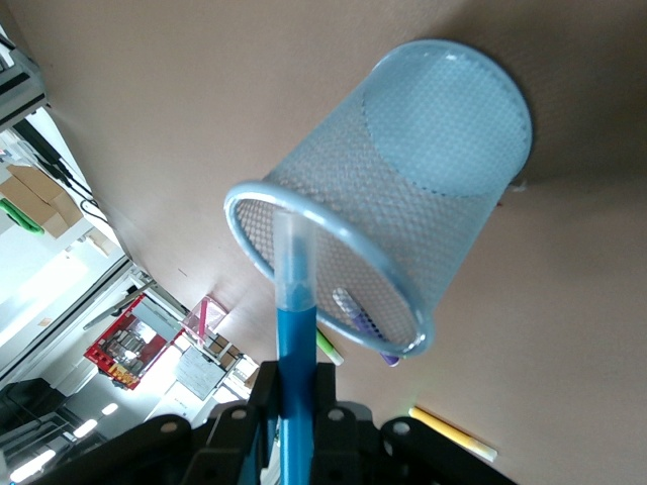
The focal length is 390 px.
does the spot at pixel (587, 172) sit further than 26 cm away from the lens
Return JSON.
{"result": false}
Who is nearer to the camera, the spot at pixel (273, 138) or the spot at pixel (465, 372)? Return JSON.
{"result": "spot at pixel (273, 138)"}
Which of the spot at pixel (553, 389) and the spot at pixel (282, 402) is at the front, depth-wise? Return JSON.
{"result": "spot at pixel (282, 402)"}
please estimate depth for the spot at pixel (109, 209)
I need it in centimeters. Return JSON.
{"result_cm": 101.0}
